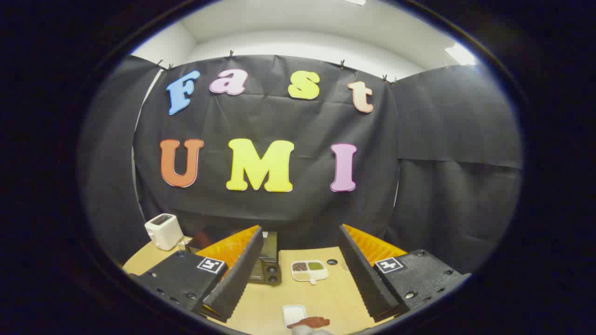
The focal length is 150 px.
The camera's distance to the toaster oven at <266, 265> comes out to fifteen inches.
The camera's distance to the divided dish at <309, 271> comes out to twenty inches.
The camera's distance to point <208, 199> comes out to twenty-eight inches.
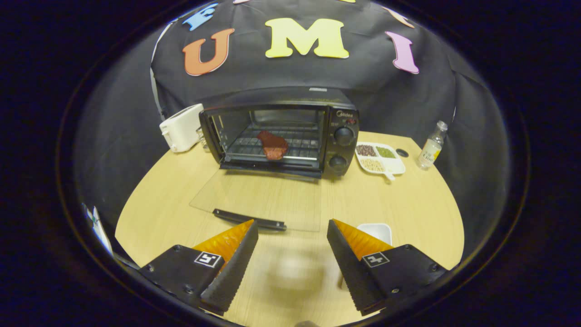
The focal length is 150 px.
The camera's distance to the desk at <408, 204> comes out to ten inches.
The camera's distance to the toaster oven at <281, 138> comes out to fifteen inches.
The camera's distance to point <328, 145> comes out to eleven inches.
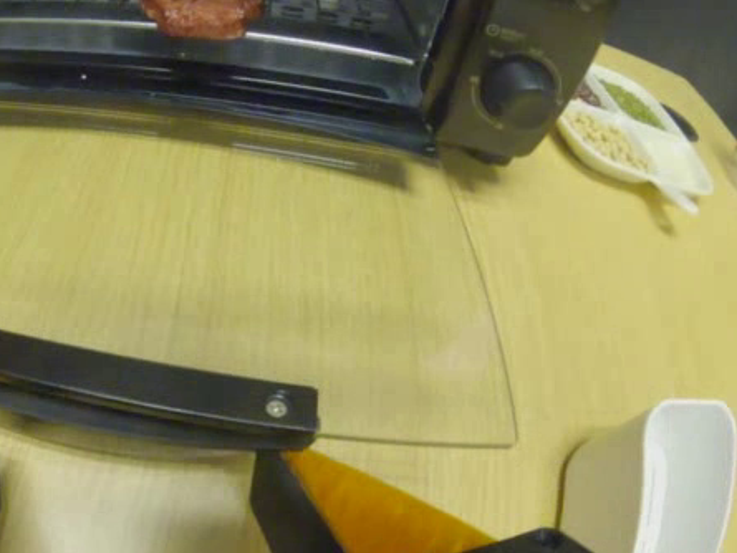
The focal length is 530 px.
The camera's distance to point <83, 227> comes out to eight inches.
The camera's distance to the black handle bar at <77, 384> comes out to four inches.
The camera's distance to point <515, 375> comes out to eight inches.
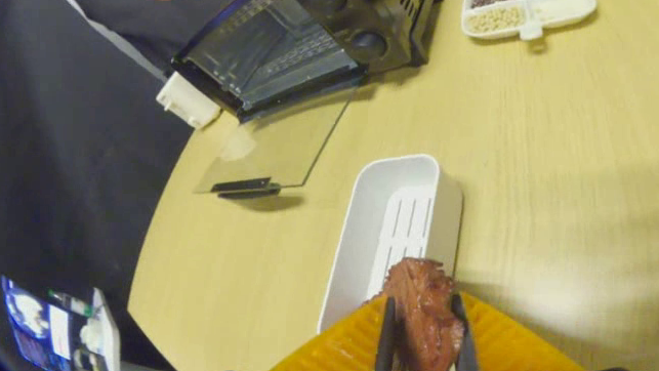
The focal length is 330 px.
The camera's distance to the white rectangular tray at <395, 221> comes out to ten inches.
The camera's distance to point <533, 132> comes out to eight inches.
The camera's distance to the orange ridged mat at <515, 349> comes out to three inches.
